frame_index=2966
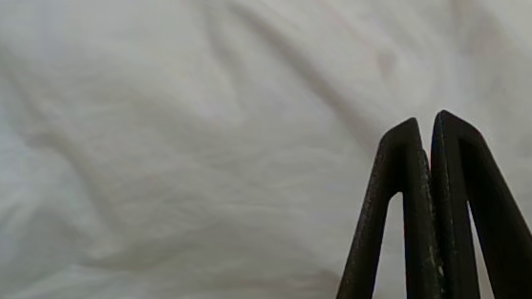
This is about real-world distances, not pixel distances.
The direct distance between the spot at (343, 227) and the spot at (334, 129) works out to 51 millimeters.
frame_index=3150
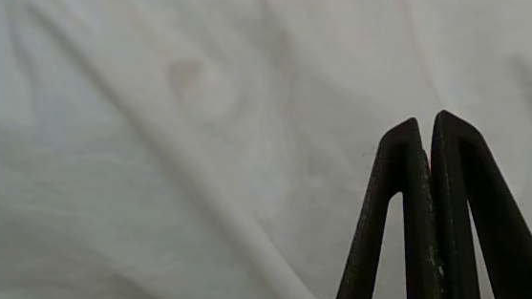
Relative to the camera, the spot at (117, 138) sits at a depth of 321 millimeters.
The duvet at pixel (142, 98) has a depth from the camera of 309 millimeters.
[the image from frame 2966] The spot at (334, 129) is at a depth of 302 millimeters.
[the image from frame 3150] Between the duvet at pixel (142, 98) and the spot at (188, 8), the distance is 61 millimeters.
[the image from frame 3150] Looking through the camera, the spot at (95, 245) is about 336 millimeters away.
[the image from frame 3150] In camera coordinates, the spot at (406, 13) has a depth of 315 millimeters.
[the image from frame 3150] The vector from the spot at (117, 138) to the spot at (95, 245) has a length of 58 millimeters.
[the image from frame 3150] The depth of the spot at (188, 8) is 340 millimeters.
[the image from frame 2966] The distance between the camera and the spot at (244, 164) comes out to 315 millimeters.
